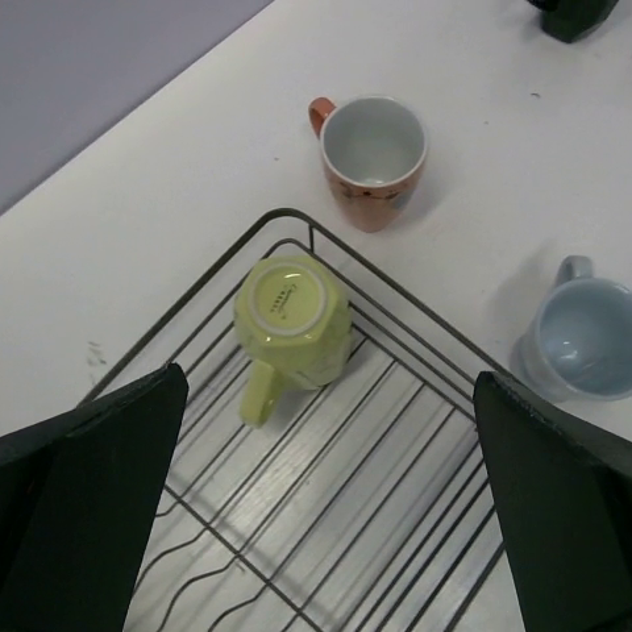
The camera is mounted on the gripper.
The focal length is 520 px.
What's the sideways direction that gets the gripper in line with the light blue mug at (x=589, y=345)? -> right
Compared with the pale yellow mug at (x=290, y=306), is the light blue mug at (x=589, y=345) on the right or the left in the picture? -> right
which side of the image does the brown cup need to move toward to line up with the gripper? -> left
